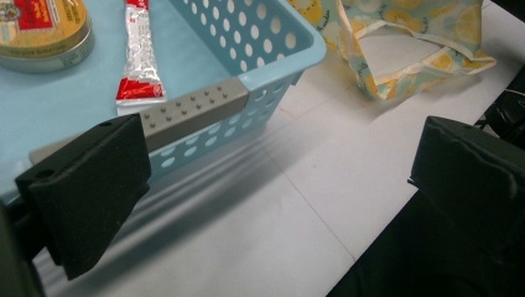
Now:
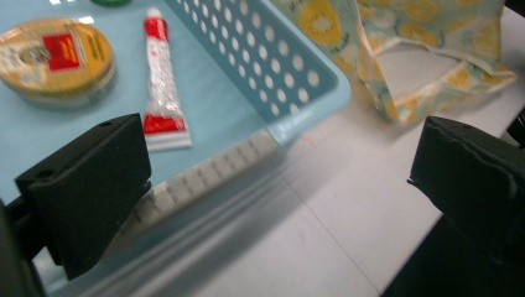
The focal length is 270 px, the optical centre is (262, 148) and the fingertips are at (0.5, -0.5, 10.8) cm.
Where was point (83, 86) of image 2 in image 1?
[55, 46]
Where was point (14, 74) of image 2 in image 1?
out of view
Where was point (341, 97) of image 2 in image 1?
[315, 53]
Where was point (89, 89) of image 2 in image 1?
[61, 49]
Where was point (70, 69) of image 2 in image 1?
[41, 28]
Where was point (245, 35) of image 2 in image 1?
[226, 2]
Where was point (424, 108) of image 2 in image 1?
[404, 86]
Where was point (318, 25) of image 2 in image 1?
[300, 3]
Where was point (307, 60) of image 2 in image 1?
[285, 22]
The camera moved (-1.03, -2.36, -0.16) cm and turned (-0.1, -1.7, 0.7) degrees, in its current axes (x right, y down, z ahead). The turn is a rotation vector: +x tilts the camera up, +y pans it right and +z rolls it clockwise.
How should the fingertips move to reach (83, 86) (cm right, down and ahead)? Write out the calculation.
In image 1: (55, 46)
Lens distortion: small
With the camera's turn undone = (55, 46) rotated by (0.1, 1.7, -0.7) degrees = (66, 50)
Disparity in y = 50 - 86 = -36 px
Pixels from centre = 50 - 148 = -98 px
Depth = (focal length * move down - pixels from centre * move ahead) / disparity = (270 * (-2.36) - (-98) * (-0.16)) / (-36) = (-637.2 - 15.68) / (-36) = -652.88 / (-36) = 18.1 cm
Right of the camera ~ -12.1 cm
Down from the camera ~ -4.3 cm
From the fingertips = (right, down, depth) - fingertips = (-12.1, -4.3, 18.1) - (0.5, -0.5, 10.8) = (-12.6, -3.8, 7.3) cm
Would closing now pinch that exact spot? no
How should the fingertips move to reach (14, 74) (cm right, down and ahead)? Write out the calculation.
In image 1: out of view, so can't triangulate
Depth by eye ~ 17.1 cm
Right of the camera ~ -15.9 cm
Down from the camera ~ -4.7 cm
From the fingertips = (right, down, depth) - fingertips = (-15.9, -4.7, 17.1) - (0.5, -0.5, 10.8) = (-16.4, -4.2, 6.3) cm
Would closing now pinch that exact spot? no
